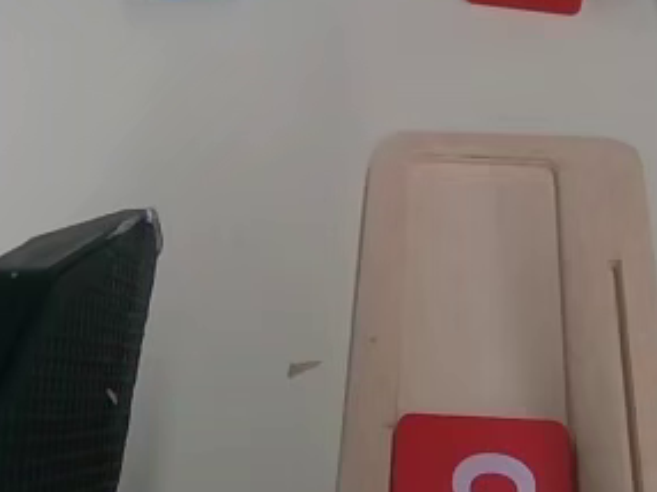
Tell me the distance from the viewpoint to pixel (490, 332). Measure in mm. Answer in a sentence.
The depth is 165 mm.

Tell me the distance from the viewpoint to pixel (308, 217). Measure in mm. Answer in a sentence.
The depth is 183 mm.

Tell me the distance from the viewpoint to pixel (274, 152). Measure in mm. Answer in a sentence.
The depth is 192 mm.

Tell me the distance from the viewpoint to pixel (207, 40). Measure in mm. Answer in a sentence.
The depth is 214 mm.

